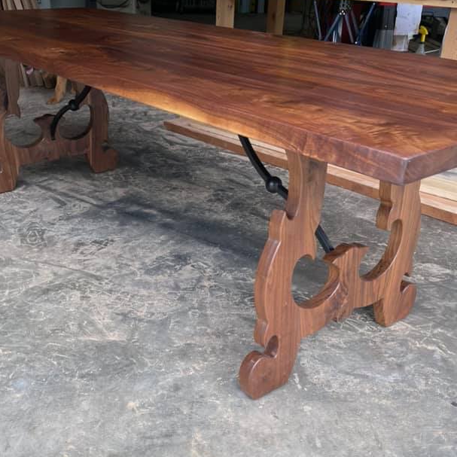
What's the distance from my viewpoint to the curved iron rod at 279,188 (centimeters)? I'd say 288 cm.
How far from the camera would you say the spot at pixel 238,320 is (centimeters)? 297 cm, roughly.
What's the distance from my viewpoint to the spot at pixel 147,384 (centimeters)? About 267 cm.
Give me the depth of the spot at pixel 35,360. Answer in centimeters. Somewhere near 277 cm.
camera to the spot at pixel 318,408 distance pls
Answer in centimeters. The camera is 258 cm from the spot at pixel 318,408.
